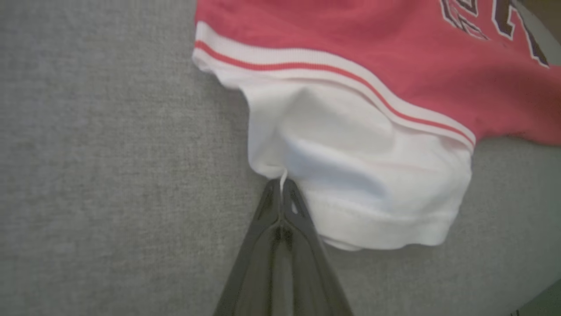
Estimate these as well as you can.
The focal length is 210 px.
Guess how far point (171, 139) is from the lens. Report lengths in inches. approx. 3.3 in
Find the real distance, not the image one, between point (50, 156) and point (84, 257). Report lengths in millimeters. approx. 37 mm
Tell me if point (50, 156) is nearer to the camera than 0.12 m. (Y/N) Y
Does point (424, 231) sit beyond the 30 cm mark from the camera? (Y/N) N
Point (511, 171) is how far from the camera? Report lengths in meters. approx. 0.153 m
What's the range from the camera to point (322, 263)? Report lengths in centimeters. approx. 6.2 cm
